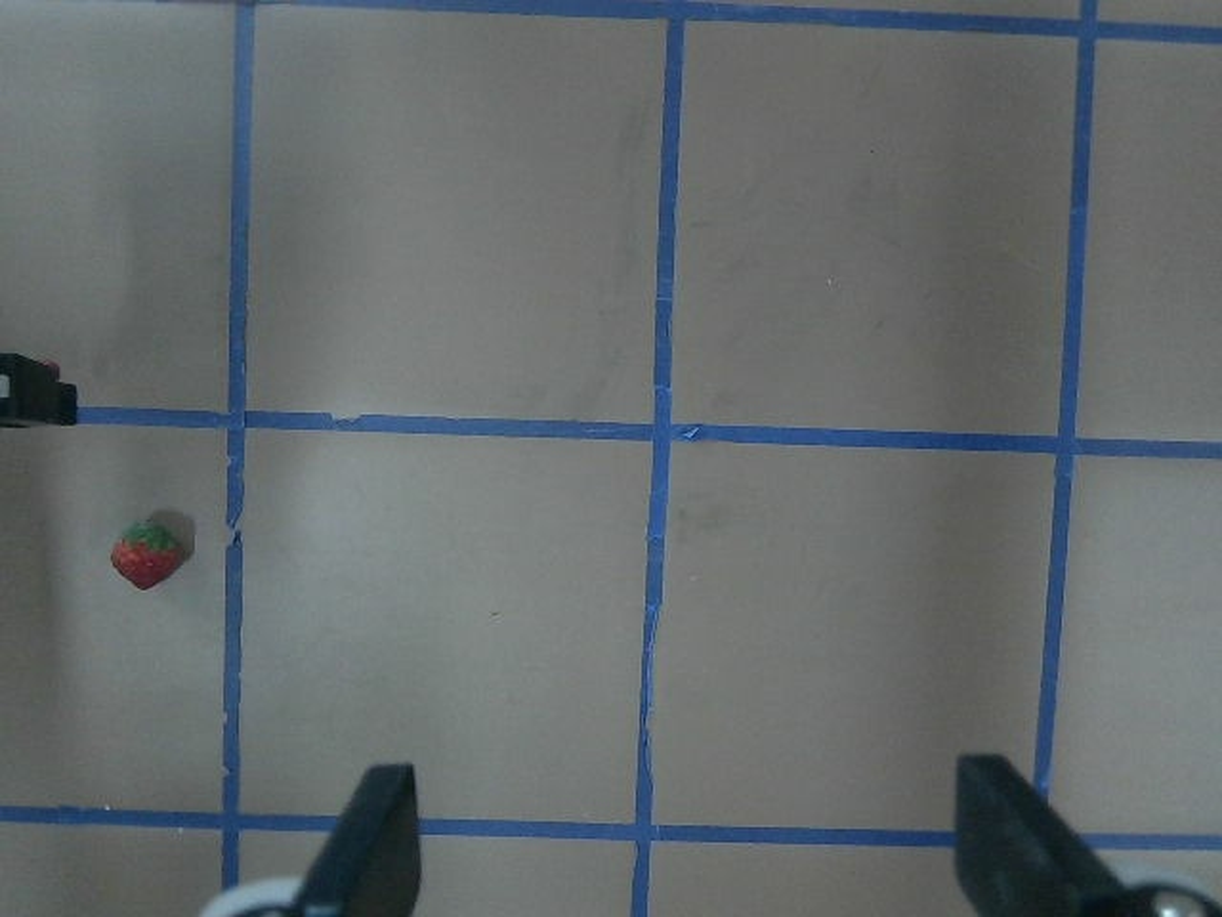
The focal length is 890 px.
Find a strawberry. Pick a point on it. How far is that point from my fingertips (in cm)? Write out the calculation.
Where the fingertips would meet: pixel (681, 781), depth ≈ 16.0 cm
Strawberry: pixel (146, 554), depth ≈ 48.0 cm
Forward = object depth - fingertip depth = 48.0 - 16.0 = 32.0 cm
Right of the fingertips ≈ -26.6 cm
Down from the fingertips ≈ -0.7 cm
Straight-line distance = √(forward² + right² + down²) = √(32.0² + (-26.6)² + (-0.7)²) = 41.6 cm
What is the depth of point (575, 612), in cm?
51.6
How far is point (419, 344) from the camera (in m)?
0.51
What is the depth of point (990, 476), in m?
0.52
